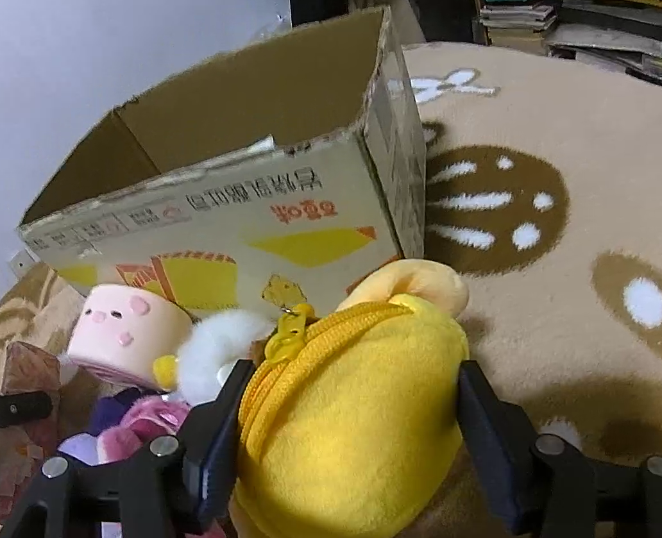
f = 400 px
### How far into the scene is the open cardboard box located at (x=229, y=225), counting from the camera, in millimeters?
160 mm.

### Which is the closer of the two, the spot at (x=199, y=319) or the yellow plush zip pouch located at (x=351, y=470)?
The yellow plush zip pouch located at (x=351, y=470).

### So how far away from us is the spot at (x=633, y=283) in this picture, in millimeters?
158 mm.

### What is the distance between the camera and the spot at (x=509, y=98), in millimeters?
304 mm.

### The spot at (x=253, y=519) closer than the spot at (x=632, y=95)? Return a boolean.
True

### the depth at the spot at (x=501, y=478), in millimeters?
68 mm.

